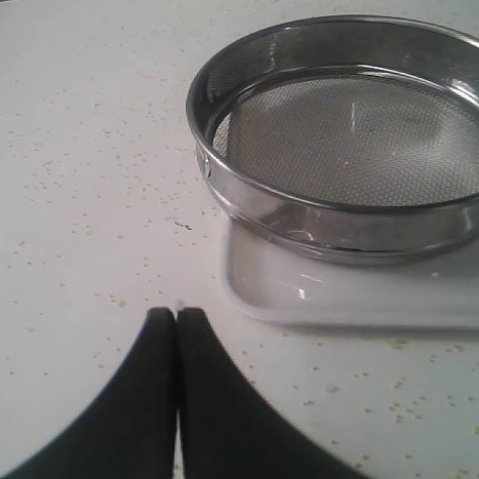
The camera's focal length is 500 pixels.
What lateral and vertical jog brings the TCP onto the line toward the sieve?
11.9 centimeters right / 0.2 centimeters up
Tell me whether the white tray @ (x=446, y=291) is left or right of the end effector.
right
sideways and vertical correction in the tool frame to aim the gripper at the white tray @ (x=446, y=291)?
14.2 centimeters right / 6.0 centimeters down
